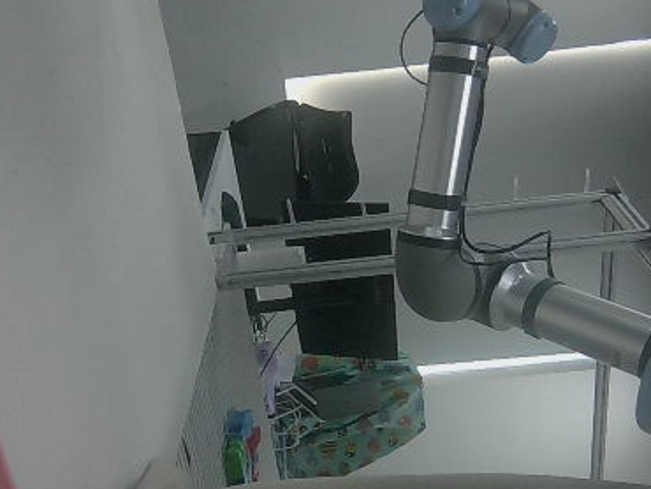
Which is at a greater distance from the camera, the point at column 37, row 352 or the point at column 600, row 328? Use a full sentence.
Of the two, the point at column 37, row 352 and the point at column 600, row 328, the farther is the point at column 600, row 328.
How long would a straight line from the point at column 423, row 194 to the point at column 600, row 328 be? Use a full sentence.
The Euclidean distance from the point at column 423, row 194 to the point at column 600, row 328 measures 308 mm.
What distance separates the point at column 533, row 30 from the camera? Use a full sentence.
The depth of the point at column 533, row 30 is 1167 mm.
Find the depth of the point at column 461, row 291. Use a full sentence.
The camera is separated from the point at column 461, row 291 by 1189 mm.
